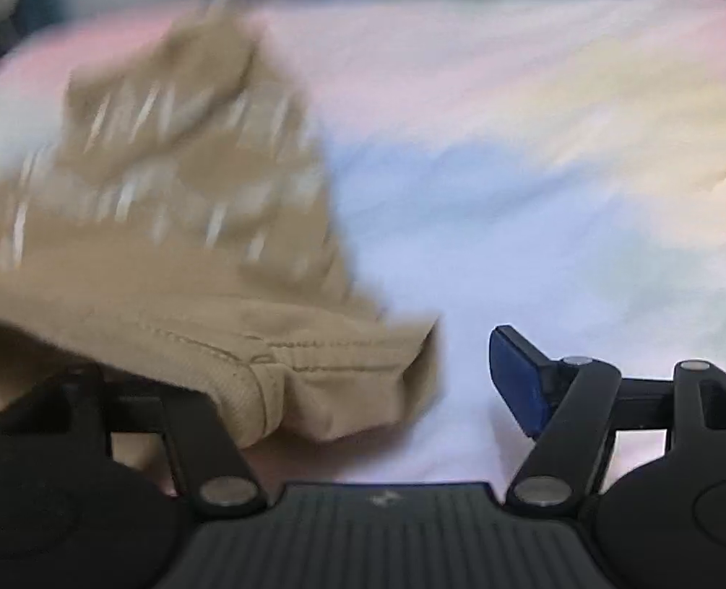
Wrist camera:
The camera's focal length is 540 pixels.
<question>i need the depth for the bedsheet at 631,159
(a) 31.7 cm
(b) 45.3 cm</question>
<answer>a</answer>
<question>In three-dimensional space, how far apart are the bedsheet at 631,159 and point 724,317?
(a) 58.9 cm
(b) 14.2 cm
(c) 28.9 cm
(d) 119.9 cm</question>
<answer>b</answer>
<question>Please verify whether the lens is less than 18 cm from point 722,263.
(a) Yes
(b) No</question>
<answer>b</answer>
